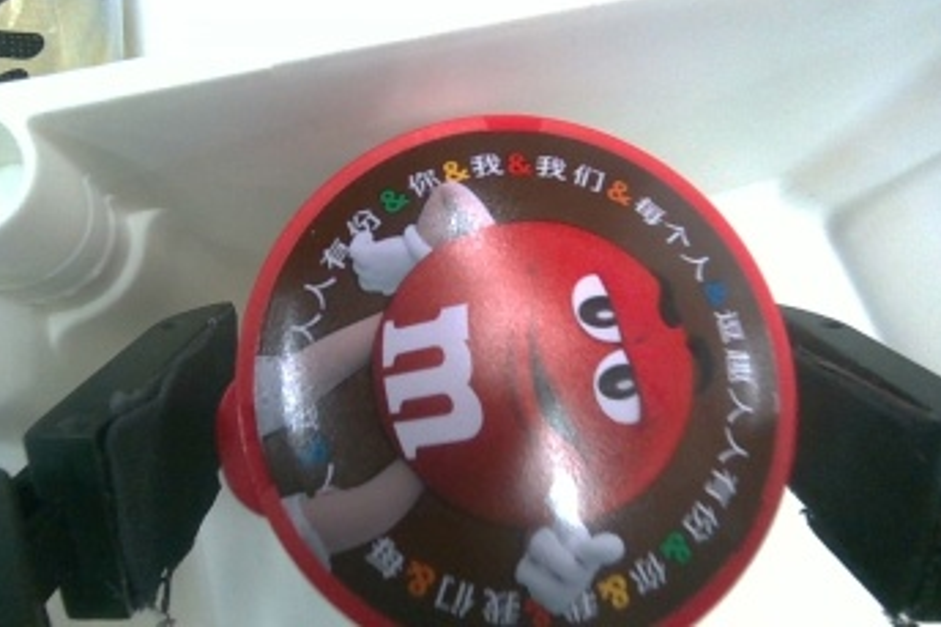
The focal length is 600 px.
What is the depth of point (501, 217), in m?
0.070
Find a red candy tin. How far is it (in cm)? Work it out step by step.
Position in the image: (507, 417)
Edges: (239, 369), (791, 369)
Size in pixels = 791 - 239 = 552 px
Real size ≈ 6.2 cm
Distance from the camera = focal length · real size / size in pixels = 600 · 6.2 / 552 = 6.7 cm
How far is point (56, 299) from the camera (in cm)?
7.9
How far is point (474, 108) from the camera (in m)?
0.088
